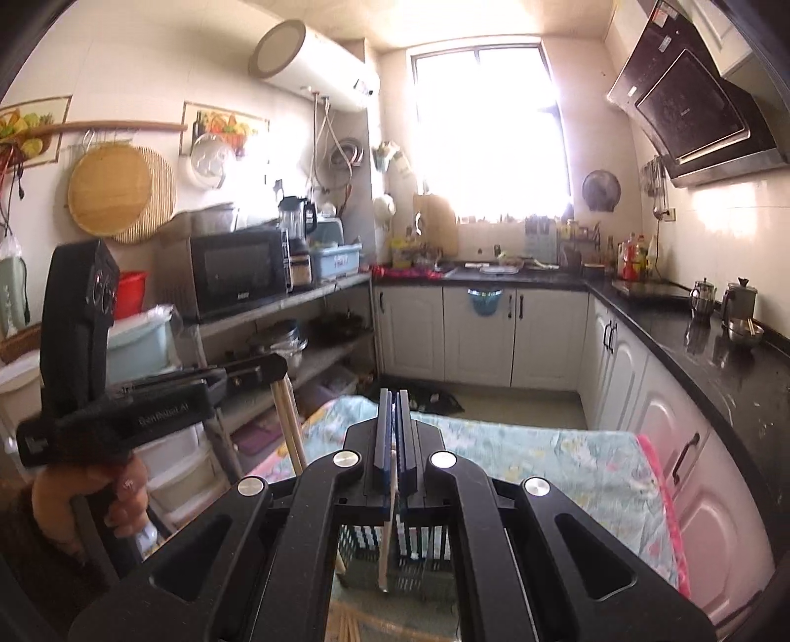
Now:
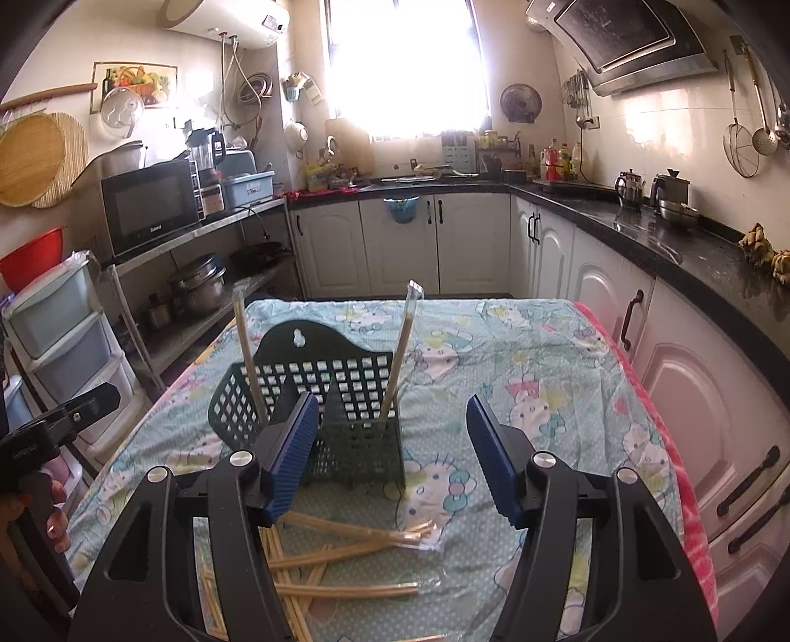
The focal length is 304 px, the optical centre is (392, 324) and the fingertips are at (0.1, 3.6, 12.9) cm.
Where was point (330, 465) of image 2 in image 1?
[409, 583]
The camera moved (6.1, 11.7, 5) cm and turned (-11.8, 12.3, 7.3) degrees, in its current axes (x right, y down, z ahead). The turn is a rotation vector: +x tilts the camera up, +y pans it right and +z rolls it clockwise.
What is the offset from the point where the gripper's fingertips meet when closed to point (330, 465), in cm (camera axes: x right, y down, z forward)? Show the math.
In image 1: (409, 583)
Lens distortion: too large to triangulate
Depth by eye ≈ 26.9 cm
Right of the camera ≈ -6.0 cm
Down from the camera ≈ 13.8 cm
Offset = (right, down, depth) − fingertips = (-6.0, 13.8, 26.9) − (0.1, 3.6, 12.9) = (-6.1, 10.2, 14.0) cm
Between the fingers? no
